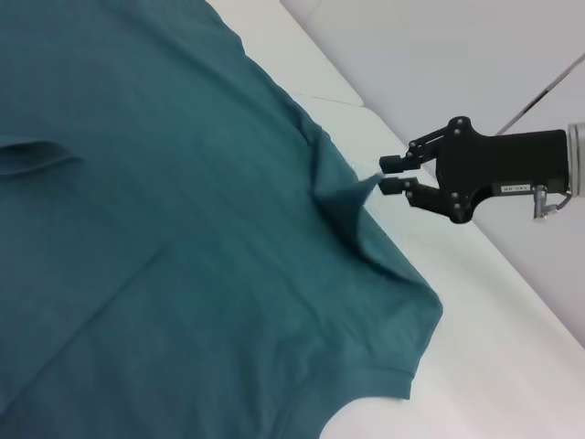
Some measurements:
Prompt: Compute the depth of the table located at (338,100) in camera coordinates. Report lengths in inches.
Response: roughly 32 in

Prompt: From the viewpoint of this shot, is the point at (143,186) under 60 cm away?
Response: yes

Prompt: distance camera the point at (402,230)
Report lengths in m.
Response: roughly 0.63 m

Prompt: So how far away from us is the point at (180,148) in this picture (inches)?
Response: roughly 18 in

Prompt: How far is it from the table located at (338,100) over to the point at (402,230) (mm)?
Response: roughly 272 mm

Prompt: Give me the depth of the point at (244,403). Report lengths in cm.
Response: roughly 31 cm

